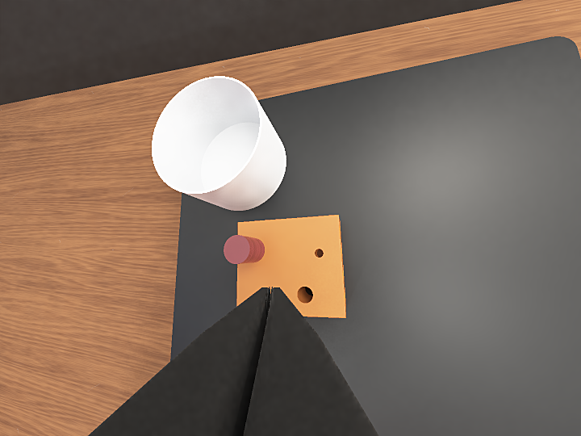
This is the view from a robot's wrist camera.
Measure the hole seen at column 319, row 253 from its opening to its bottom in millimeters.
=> 14
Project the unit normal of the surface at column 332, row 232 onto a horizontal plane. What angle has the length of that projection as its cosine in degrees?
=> 90
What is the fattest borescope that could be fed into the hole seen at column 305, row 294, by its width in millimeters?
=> 13
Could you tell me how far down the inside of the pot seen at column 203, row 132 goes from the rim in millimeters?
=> 68
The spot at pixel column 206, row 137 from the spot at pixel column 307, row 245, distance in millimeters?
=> 182
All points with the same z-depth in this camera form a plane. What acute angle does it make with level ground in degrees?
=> 18
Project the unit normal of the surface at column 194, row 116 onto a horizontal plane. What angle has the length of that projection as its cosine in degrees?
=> 0
